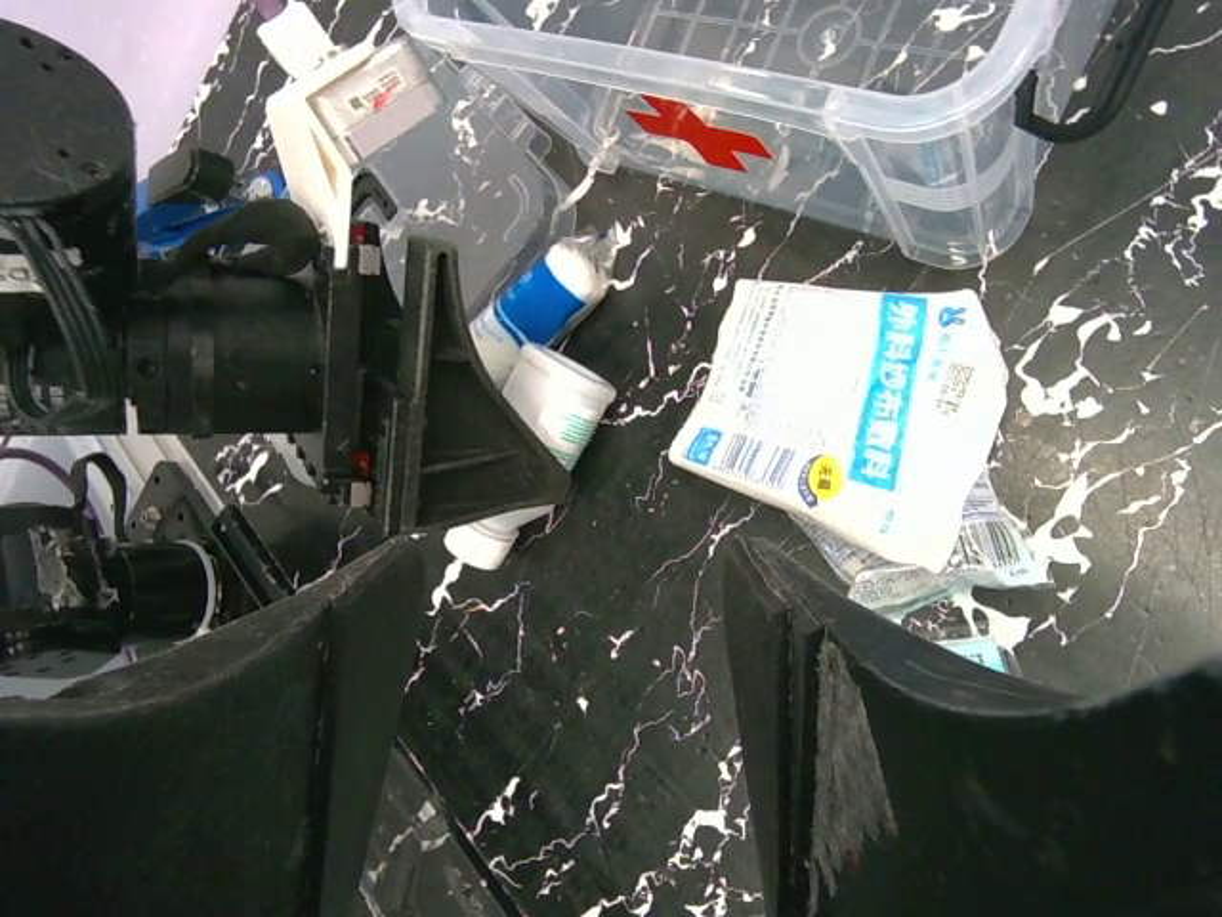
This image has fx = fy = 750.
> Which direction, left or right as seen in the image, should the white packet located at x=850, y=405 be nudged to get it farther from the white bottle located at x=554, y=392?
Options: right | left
right
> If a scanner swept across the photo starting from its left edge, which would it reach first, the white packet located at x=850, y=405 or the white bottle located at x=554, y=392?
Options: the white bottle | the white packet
the white bottle
